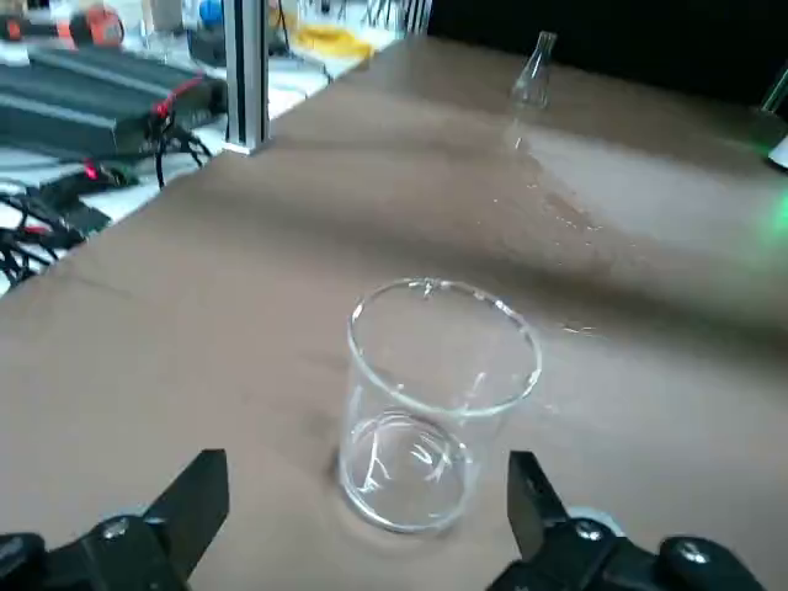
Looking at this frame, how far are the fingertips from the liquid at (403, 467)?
~137mm

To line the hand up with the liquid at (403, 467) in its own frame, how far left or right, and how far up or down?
right by 10mm, then down by 63mm

